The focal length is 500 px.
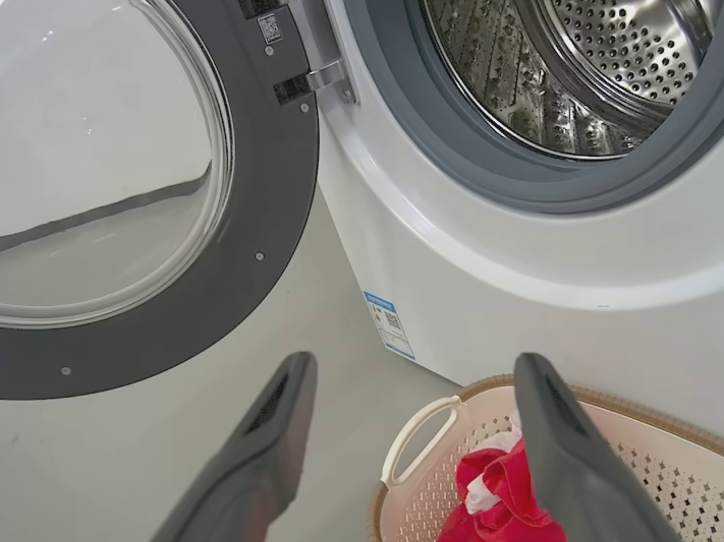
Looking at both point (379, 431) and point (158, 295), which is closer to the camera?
point (158, 295)

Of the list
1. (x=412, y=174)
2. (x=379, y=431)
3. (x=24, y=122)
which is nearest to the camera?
(x=24, y=122)

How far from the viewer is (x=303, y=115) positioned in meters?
0.50

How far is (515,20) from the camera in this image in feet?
1.79

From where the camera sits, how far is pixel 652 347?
372 mm

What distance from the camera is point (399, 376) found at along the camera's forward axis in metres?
0.72

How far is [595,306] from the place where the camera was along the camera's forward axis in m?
0.40

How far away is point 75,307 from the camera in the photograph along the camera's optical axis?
1.520 feet

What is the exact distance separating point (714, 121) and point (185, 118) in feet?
1.35

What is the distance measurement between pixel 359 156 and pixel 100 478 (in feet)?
2.02

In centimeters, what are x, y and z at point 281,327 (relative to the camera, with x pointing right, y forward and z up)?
(-14.5, 92.2, -10.5)

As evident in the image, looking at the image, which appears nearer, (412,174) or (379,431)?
(412,174)

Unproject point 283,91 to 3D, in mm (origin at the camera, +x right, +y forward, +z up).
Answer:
(-74, 487, 172)

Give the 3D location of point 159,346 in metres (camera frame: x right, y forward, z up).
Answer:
(-0.194, 0.493, -0.073)

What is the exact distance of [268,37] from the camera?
46.3 cm

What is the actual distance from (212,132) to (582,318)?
0.37 meters

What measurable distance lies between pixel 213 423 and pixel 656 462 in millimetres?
609

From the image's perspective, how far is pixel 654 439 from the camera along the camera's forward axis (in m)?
0.40

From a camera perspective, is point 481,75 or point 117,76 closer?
point 117,76

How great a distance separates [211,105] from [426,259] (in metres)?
0.27

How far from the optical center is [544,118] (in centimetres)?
52.9

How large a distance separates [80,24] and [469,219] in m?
0.37

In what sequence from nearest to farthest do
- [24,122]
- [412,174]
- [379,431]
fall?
1. [24,122]
2. [412,174]
3. [379,431]
